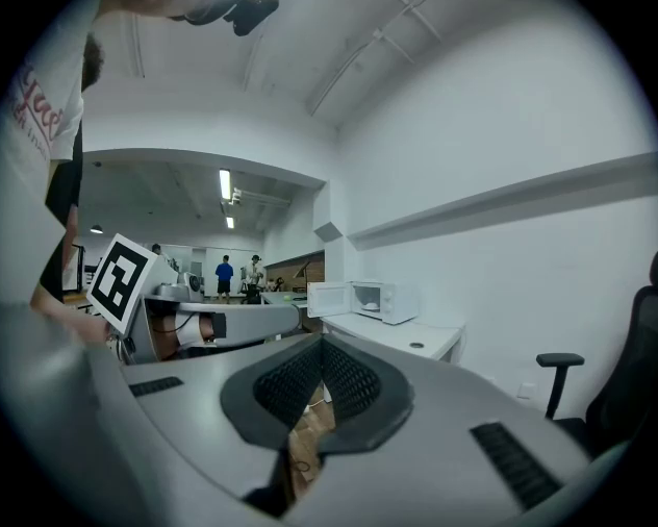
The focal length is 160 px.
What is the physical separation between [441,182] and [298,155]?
1.465 m

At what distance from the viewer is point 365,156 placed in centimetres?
139.7

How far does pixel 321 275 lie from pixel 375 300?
132.9 cm

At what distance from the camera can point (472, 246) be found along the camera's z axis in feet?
2.581

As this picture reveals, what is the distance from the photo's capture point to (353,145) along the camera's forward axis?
5.158 feet

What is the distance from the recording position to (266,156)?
1.330 meters

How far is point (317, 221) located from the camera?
184.4 cm

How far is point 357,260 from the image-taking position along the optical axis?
1700mm

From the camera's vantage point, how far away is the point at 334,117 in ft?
5.507

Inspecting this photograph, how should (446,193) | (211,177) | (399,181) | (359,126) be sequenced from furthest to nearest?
(211,177) > (359,126) > (399,181) > (446,193)

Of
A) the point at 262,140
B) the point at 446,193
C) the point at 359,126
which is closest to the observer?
the point at 446,193

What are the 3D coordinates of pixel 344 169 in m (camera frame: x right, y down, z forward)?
(0.186, -1.138, 1.716)

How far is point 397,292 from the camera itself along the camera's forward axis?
881mm

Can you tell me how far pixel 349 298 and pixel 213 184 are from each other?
4510 mm

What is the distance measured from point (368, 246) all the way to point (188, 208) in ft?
21.149

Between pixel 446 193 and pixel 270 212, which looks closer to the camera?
pixel 446 193

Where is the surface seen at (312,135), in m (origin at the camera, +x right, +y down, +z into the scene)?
(-0.202, -1.624, 1.655)

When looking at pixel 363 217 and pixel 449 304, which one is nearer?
pixel 449 304

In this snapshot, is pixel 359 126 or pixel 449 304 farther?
pixel 359 126

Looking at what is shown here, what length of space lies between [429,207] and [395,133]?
2.613 ft

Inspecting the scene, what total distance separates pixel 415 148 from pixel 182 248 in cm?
717.0

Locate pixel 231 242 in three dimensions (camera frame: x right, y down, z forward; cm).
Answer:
(-374.7, -80.1, 544.0)

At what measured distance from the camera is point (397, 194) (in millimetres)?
1108
